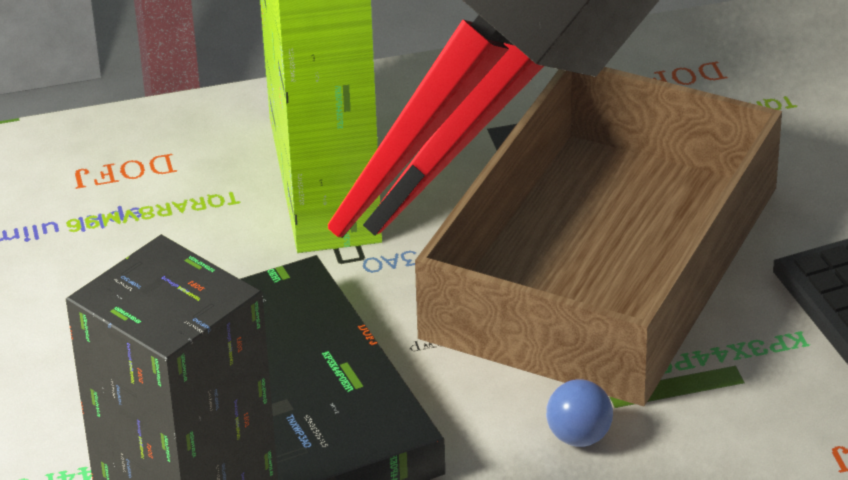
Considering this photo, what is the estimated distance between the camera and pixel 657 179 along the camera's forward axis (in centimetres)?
172.9

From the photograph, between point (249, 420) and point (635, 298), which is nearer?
point (249, 420)

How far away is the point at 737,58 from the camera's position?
184.2 centimetres

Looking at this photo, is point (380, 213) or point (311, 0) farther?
point (311, 0)

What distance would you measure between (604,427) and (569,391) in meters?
0.030

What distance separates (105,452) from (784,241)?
0.528 m

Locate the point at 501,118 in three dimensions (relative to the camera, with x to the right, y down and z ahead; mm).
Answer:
(54, -85, 1793)

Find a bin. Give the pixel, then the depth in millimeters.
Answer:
(599, 230), 1688 millimeters

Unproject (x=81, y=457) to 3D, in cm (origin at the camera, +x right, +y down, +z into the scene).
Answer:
(-20.5, 13.0, 153.7)

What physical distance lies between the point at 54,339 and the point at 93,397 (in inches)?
11.50

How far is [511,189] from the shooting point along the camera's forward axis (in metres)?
1.687

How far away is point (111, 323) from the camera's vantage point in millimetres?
1287

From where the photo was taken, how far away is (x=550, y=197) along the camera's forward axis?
171.7 cm

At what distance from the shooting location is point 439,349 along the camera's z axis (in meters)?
1.605

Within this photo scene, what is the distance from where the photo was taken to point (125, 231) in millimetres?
1705

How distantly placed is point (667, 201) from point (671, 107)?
0.063 m

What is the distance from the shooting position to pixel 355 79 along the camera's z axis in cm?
160.3

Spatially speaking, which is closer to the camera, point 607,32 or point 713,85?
point 607,32
